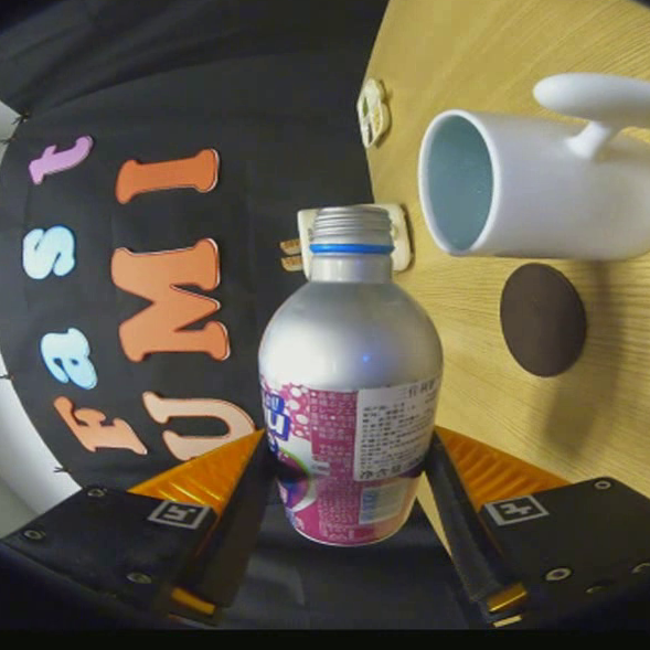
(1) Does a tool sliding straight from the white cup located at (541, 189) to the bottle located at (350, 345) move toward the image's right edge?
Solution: no
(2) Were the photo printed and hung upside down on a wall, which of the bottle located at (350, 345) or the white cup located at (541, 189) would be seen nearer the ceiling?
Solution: the bottle
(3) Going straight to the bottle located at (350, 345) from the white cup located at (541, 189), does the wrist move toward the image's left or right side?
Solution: left
